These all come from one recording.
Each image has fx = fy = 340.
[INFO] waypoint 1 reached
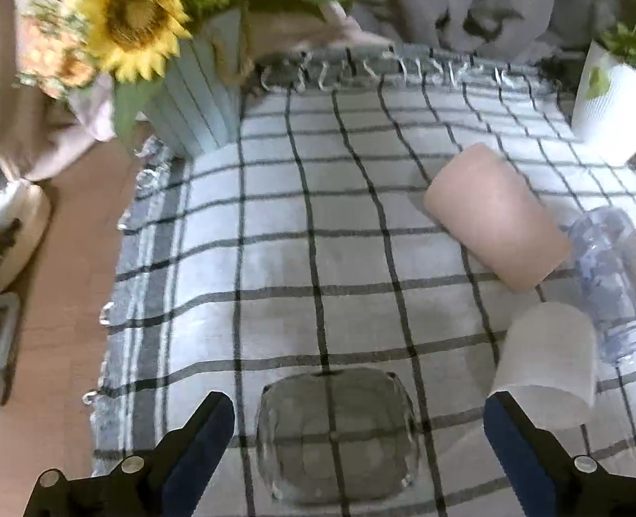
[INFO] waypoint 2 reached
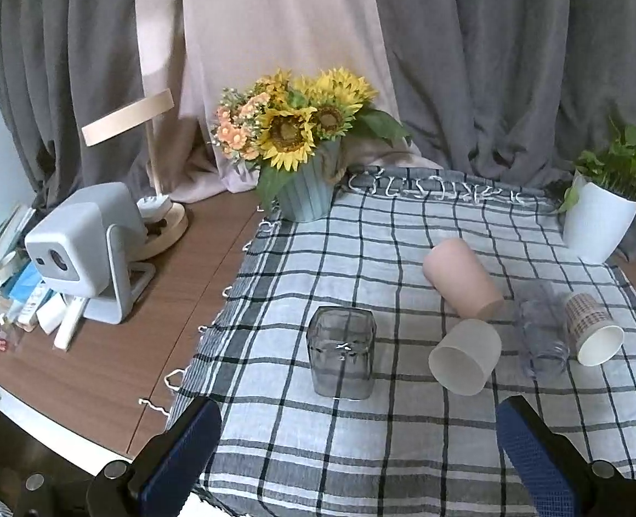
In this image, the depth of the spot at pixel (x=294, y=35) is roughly 533 millimetres.
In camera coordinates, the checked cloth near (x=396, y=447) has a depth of 283 millimetres.
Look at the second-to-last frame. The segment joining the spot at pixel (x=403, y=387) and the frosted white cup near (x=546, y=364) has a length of 92 millimetres.
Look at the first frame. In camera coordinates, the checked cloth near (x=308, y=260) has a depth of 259 millimetres.
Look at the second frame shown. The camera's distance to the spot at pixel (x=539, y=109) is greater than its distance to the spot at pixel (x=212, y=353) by 60 millimetres.
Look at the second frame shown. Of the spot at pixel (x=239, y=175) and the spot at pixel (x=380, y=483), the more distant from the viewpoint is the spot at pixel (x=239, y=175).
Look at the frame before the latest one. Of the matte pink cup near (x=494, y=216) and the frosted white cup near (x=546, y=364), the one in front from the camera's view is the frosted white cup.
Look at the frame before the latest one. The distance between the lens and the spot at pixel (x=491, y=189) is 207 millimetres.
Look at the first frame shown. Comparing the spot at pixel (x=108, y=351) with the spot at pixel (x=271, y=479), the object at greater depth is the spot at pixel (x=108, y=351).
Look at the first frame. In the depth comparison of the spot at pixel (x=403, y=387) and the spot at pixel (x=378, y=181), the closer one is the spot at pixel (x=403, y=387).
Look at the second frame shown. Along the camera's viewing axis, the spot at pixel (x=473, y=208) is 621 millimetres out.
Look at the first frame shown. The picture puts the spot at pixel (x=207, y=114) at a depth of 322 millimetres.
